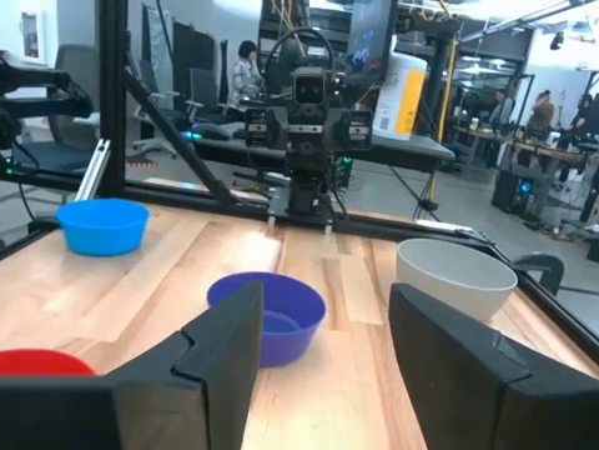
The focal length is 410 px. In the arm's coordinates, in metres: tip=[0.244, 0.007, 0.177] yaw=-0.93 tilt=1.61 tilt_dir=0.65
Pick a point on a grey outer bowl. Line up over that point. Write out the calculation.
Grey outer bowl: pixel (469, 291)
Spot straight below the gripper: below the picture
Gap right in the picture: about 0.218 m
Gap up in the picture: about 0.336 m
Picture right, in the arm's axes = (cos(yaw), sin(yaw)) = (cos(-0.93), sin(-0.93)) = (0.598, -0.802)
Picture up, in the arm's axes = (-sin(yaw), cos(yaw)) = (0.802, 0.598)
Move = gap right * picture right + gap up * picture up = 0.218 * (0.598, -0.802) + 0.336 * (0.802, 0.598) = (0.400, 0.026) m
Goal = tip + move = (0.244, 0.007) + (0.400, 0.026) = (0.644, 0.033) m
Length of the move = sqrt(0.400^2 + 0.026^2) = 0.401 m
Lined up to begin with (within 0.02 m)? 0.401 >= 0.02, so no
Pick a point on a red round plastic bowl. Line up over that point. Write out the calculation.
Red round plastic bowl: pixel (23, 363)
Spot straight below the gripper: below the picture
Gap right in the picture: about -0.184 m
Gap up in the picture: about 0.145 m
Picture right, in the arm's axes = (cos(yaw), sin(yaw)) = (cos(-0.93), sin(-0.93)) = (0.598, -0.802)
Picture up, in the arm's axes = (-sin(yaw), cos(yaw)) = (0.802, 0.598)
Move = gap right * picture right + gap up * picture up = -0.184 * (0.598, -0.802) + 0.145 * (0.802, 0.598) = (0.006, 0.234) m
Goal = tip + move = (0.244, 0.007) + (0.006, 0.234) = (0.250, 0.241) m
Length of the move = sqrt(0.006^2 + 0.234^2) = 0.234 m
Lined up to begin with (within 0.02 m)? 0.234 >= 0.02, so no
